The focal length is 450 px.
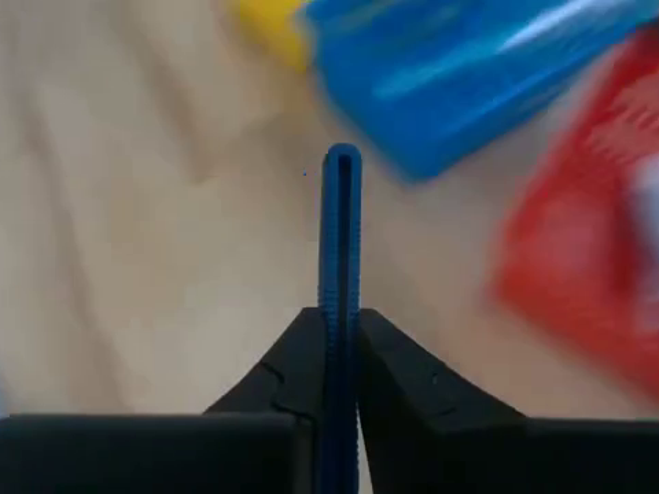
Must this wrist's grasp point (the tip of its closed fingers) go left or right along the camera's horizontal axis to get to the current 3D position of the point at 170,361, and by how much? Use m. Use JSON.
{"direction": "left", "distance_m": 0.075}

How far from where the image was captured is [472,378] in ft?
0.648

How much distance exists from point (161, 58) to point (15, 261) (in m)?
0.160

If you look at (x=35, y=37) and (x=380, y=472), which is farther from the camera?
(x=35, y=37)

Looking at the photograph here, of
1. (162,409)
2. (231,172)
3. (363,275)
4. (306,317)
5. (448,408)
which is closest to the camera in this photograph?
(448,408)

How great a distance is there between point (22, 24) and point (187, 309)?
0.262 meters

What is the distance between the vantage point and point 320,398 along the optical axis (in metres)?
0.069

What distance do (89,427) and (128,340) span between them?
0.183 m

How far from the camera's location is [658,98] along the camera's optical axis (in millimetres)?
238

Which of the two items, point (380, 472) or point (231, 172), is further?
point (231, 172)

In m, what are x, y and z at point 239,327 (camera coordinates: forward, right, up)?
(0.204, -0.042, -0.037)

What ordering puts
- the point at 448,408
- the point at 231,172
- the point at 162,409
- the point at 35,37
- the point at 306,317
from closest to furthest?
the point at 448,408 → the point at 306,317 → the point at 162,409 → the point at 231,172 → the point at 35,37

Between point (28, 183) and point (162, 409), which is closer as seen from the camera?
point (162, 409)

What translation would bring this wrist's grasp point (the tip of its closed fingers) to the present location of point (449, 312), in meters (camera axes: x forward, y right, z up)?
(0.103, 0.052, -0.011)

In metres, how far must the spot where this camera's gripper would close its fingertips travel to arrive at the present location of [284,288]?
0.108

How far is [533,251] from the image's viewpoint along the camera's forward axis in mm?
226

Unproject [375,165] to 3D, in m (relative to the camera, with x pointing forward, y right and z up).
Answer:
(0.252, 0.025, 0.046)

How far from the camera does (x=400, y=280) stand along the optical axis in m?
0.219

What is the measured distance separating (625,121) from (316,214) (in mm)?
178

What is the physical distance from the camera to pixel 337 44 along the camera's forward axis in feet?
0.787

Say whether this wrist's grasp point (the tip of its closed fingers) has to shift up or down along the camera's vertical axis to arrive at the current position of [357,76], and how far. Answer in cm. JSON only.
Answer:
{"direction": "up", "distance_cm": 10.8}

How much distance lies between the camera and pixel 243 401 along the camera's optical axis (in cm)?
6.1

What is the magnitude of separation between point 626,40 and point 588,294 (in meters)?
0.128

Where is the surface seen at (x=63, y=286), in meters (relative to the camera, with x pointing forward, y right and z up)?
(0.210, -0.130, -0.019)

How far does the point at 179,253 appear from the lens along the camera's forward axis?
0.221 m

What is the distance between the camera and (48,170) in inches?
9.58

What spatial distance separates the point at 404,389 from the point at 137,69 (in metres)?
0.291
